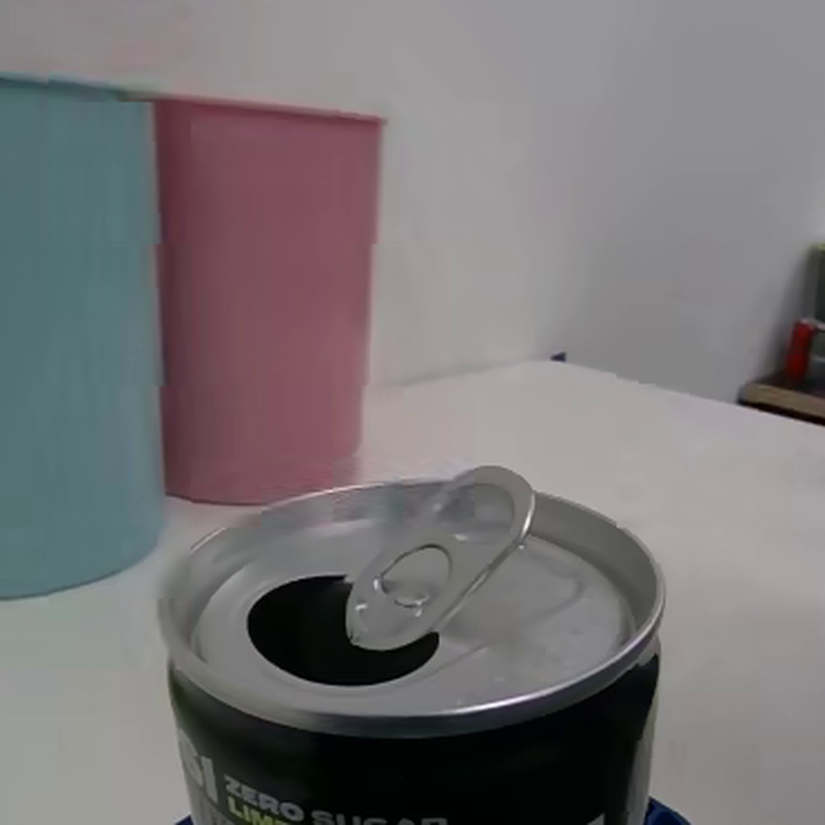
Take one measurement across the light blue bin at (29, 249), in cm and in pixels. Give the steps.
True size ≈ 22.0 cm
Opposite edges: (34, 83), (34, 593)
Size in the image = 593 - 83 = 510 px
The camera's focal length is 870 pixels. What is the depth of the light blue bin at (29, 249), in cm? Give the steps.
Depth = focal length × true size / size in the image = 870 × 22.0 / 510 = 37.5 cm
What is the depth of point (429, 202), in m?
0.759
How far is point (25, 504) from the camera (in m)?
0.396
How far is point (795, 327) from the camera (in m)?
1.570
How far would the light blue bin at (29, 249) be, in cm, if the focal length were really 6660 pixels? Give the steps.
Depth = focal length × true size / size in the image = 6660 × 22.0 / 510 = 287.3 cm
